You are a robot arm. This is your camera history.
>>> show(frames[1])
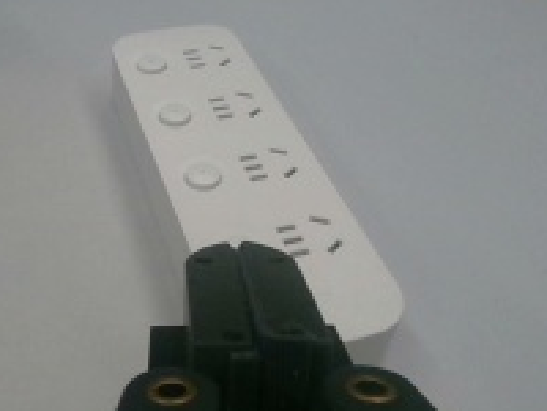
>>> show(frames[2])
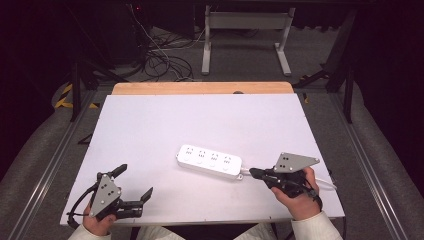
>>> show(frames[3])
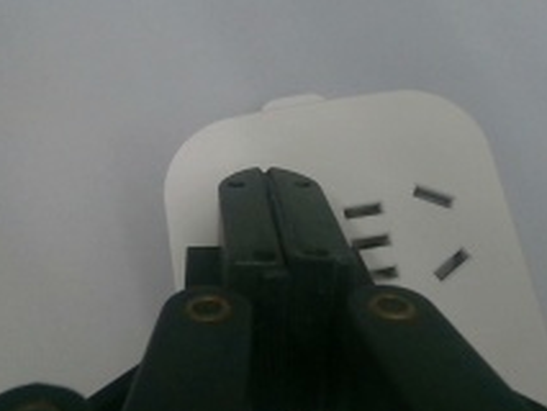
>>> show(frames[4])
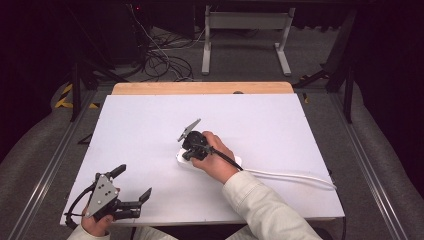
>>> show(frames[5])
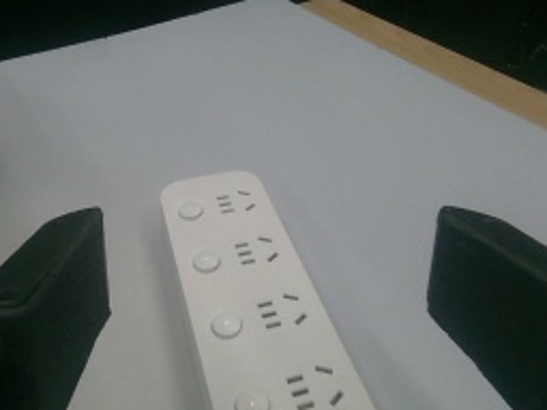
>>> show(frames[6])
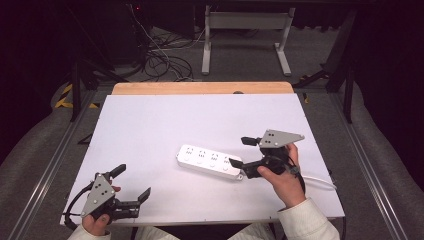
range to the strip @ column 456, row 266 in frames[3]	11.2 centimeters
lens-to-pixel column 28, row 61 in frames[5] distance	47.8 centimeters
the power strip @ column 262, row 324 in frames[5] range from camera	23.0 centimeters
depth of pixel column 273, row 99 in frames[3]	15.3 centimeters
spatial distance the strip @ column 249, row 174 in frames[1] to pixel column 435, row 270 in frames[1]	9.2 centimeters
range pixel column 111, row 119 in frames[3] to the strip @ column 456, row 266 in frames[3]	9.3 centimeters
